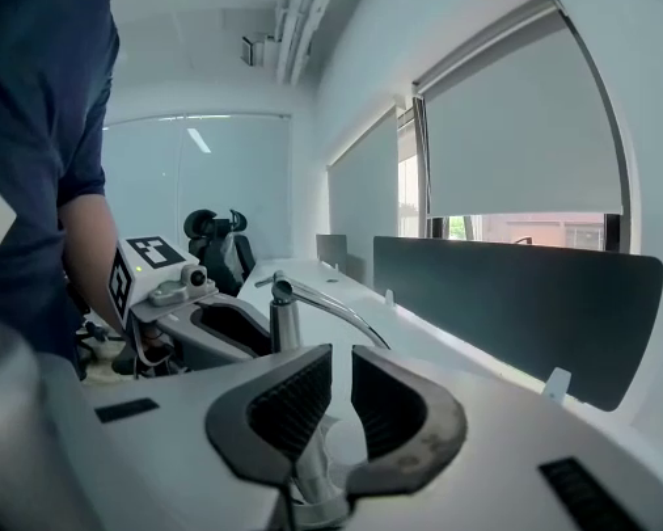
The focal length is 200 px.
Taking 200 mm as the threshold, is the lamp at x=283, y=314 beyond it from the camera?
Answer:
nope
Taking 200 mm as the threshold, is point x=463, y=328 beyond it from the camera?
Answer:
yep
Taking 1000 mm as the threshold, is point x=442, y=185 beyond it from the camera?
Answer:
nope
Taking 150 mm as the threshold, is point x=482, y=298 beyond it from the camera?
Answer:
yep
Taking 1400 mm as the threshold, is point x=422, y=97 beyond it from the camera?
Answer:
nope
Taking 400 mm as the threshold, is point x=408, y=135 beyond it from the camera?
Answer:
yep
